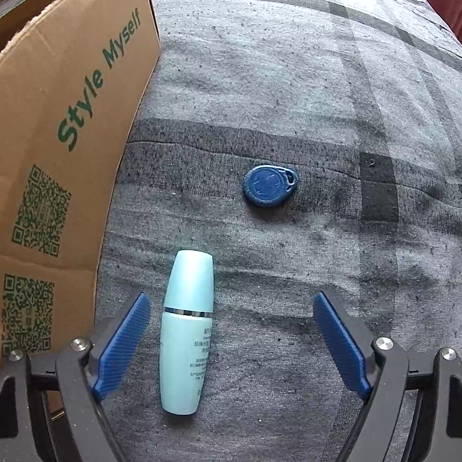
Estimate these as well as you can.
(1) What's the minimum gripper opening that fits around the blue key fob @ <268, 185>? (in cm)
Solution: About 3.2 cm
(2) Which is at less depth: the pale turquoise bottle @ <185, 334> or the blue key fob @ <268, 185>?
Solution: The pale turquoise bottle
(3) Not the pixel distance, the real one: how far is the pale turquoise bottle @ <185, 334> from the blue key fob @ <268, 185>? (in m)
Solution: About 0.095 m
